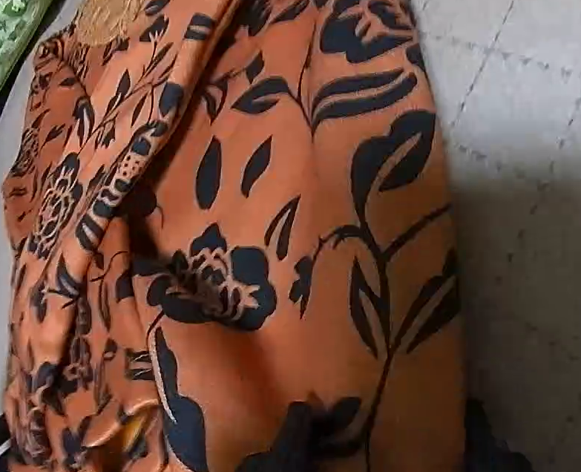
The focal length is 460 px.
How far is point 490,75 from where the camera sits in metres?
0.12

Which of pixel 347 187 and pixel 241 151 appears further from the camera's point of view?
pixel 241 151

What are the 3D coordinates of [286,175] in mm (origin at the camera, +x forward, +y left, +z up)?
(147, 2, 19)

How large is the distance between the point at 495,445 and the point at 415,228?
0.05 meters

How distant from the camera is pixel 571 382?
85mm

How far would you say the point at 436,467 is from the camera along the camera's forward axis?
88 mm

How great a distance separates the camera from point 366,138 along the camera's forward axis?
118mm

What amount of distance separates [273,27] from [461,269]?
128mm

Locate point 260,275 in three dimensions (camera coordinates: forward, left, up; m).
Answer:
(0.142, 0.009, -0.012)

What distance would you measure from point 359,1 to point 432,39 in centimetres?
2.7

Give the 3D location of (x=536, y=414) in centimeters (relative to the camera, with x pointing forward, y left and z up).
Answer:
(8.9, -5.6, -4.0)

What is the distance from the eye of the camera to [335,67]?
0.428 ft

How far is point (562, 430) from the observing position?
83 millimetres

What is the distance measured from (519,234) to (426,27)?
3.09 inches

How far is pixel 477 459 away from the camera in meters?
0.08

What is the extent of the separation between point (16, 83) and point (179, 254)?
2.608 feet

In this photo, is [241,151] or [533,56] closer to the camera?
[533,56]

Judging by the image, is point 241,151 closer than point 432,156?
No

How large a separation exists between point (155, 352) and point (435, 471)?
88 millimetres

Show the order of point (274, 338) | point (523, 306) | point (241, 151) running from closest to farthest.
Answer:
point (523, 306) → point (274, 338) → point (241, 151)

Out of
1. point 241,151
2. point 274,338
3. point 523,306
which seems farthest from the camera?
point 241,151

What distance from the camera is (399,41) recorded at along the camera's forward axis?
126 mm

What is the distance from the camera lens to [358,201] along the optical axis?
0.373ft
